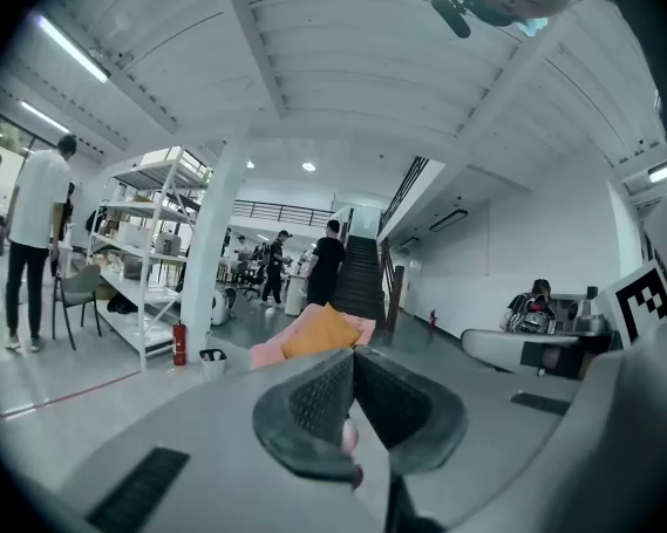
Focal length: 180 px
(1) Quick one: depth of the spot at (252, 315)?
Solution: roughly 8.8 ft
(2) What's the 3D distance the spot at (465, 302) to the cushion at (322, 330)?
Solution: roughly 9.7 ft
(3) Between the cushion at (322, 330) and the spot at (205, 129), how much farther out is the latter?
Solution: roughly 1.6 ft
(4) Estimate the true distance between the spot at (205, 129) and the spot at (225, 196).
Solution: roughly 3.9 ft
